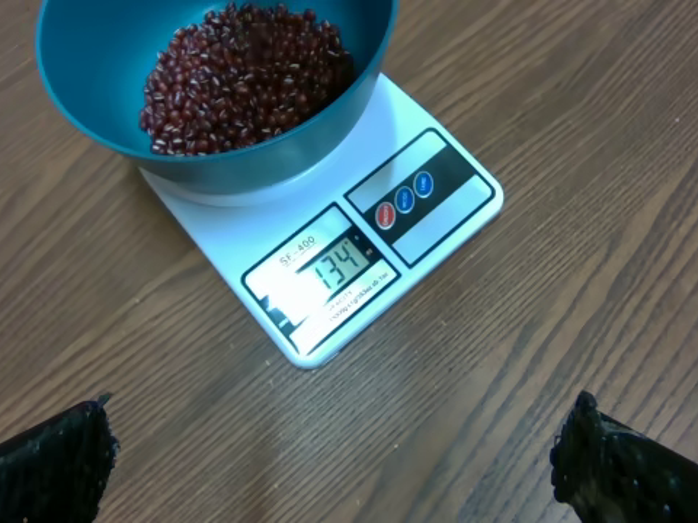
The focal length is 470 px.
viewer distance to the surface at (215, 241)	26.0 cm.
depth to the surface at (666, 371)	24.2 cm.
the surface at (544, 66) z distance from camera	31.1 cm.
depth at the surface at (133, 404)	25.3 cm.
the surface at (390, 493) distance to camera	23.1 cm.
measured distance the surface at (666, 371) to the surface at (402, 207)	16.1 cm.
